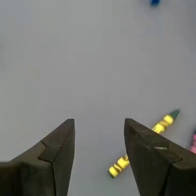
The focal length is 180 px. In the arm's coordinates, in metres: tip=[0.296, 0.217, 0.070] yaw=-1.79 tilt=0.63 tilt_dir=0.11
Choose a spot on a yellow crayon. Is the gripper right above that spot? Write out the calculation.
Yellow crayon: pixel (160, 127)
Where the gripper would land: (111, 131)
Error right in the image ~ 0.046 m
Error up in the image ~ 0.003 m
Image right, in the arm's axes = (cos(yaw), sin(yaw)) = (cos(-1.79), sin(-1.79)) = (-0.217, -0.976)
Image up, in the arm's axes = (-sin(yaw), cos(yaw)) = (0.976, -0.217)
Move = error right * image right + error up * image up = 0.046 * (-0.217, -0.976) + 0.003 * (0.976, -0.217) = (-0.007, -0.046) m
Goal = tip + move = (0.296, 0.217) + (-0.007, -0.046) = (0.289, 0.171) m
Length of the move = sqrt((-0.007)**2 + (-0.046)**2) = 0.047 m
Lined up (within 0.02 m)? 0.047 >= 0.02, so no
